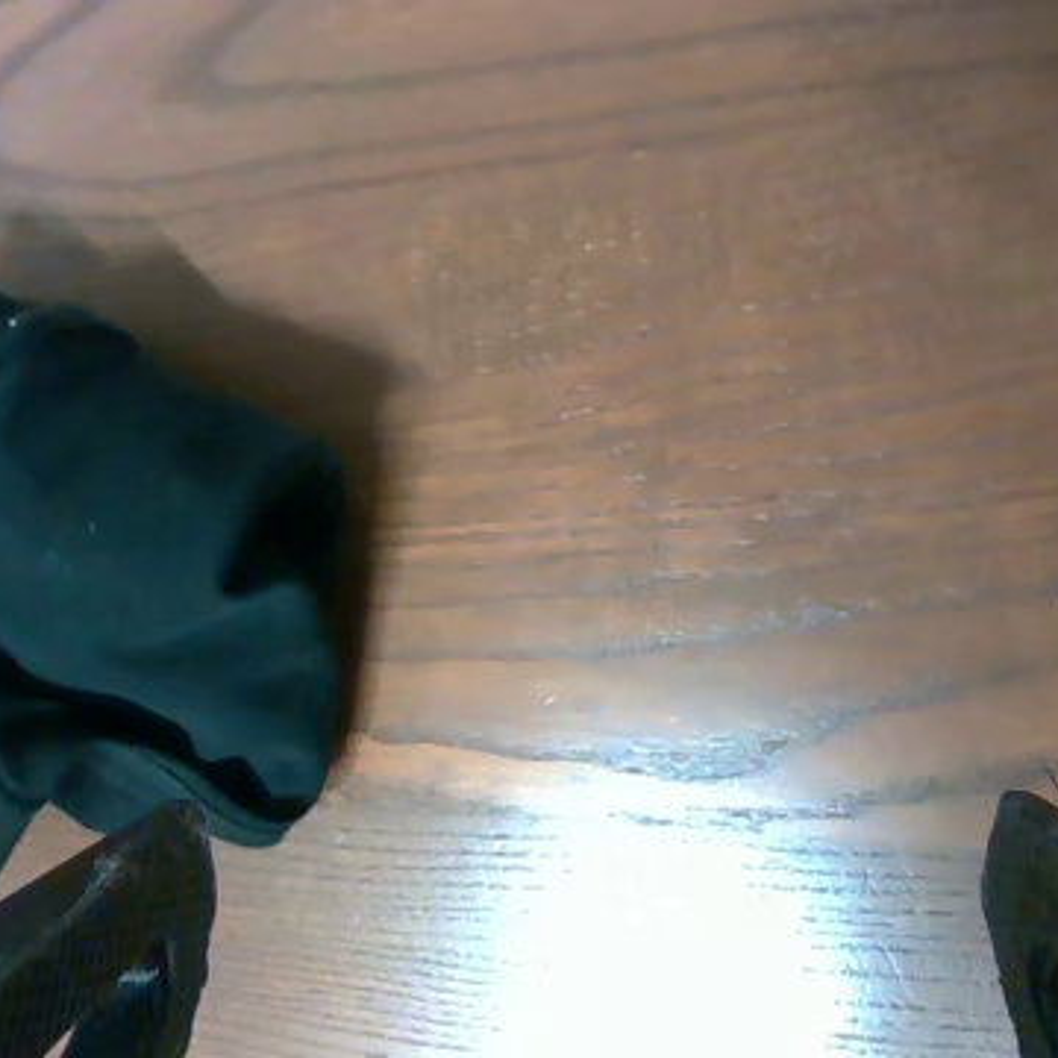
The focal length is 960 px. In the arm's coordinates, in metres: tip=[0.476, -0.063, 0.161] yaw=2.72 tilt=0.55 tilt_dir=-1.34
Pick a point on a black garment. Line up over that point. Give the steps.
Black garment: pixel (107, 515)
Where the gripper would land: (814, 657)
Error right in the picture ≈ -0.182 m
Error up in the picture ≈ 0.038 m
Picture right, in the arm's axes = (cos(yaw), sin(yaw)) = (cos(2.72), sin(2.72)) = (-0.912, 0.409)
Picture up, in the arm's axes = (-sin(yaw), cos(yaw)) = (-0.409, -0.912)
Move = error right × picture right + error up × picture up = -0.182 × (-0.912, 0.409) + 0.038 × (-0.409, -0.912) = (0.150, -0.109) m
Target = tip + move = (0.476, -0.063) + (0.150, -0.109) = (0.626, -0.172) m
Distance to move = √(0.150² + (-0.109)²) = 0.185 m
Already lined up (within 0.02 m)? 0.185 ≥ 0.02, so no
